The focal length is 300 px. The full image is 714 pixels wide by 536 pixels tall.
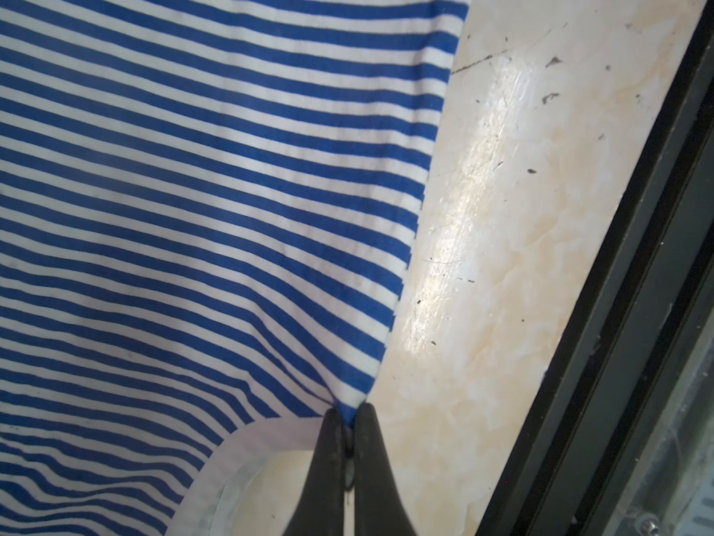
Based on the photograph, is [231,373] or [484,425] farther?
[484,425]

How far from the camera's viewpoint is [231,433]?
0.140m

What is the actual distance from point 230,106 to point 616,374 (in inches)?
8.80

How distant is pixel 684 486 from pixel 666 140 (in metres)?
0.169

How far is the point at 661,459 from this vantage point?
0.553ft

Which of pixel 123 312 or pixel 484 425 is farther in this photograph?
pixel 484 425

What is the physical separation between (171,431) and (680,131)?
10.89 inches

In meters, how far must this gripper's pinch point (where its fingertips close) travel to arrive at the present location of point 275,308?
0.059

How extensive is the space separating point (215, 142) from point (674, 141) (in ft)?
0.692

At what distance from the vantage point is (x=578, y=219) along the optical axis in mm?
148

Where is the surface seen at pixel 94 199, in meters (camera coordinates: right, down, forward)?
(-0.118, -0.029, 0.129)

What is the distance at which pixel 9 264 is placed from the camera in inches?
5.13

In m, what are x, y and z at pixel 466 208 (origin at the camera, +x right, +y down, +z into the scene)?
(0.051, -0.026, 0.143)

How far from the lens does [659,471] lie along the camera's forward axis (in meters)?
0.169

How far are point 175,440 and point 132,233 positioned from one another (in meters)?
0.096

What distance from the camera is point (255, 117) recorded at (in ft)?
0.417

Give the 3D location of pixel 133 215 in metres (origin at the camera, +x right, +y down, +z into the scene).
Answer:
(-0.102, -0.022, 0.131)

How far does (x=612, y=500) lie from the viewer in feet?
0.564

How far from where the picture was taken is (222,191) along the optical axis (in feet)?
0.430

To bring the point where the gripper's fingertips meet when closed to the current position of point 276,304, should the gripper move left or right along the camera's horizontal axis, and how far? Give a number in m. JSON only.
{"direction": "left", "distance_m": 0.031}

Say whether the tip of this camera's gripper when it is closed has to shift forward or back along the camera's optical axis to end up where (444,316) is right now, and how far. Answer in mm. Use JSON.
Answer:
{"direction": "forward", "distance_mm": 56}

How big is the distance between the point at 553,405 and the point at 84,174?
249 millimetres

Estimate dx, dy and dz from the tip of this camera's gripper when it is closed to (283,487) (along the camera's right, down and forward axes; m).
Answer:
(-0.034, 0.060, 0.064)

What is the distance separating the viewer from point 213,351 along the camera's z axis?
14.0 cm

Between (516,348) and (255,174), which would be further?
(516,348)
